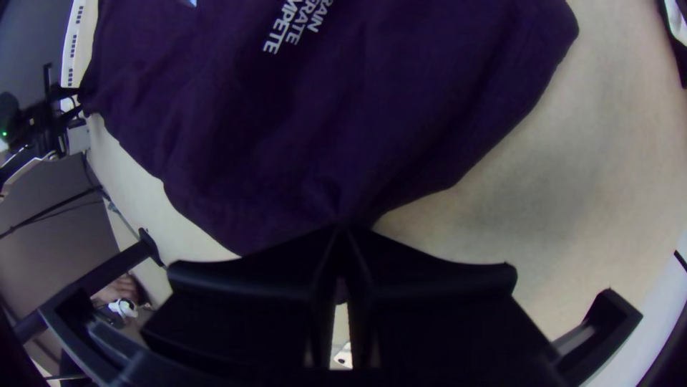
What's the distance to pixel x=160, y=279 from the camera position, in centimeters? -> 29.3 centimeters
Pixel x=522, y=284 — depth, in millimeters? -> 113 millimeters
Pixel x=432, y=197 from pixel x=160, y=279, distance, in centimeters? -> 43.0 centimeters
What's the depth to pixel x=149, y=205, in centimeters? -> 22.7 centimeters
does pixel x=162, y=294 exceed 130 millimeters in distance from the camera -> yes
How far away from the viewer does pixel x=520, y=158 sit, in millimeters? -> 99 millimeters
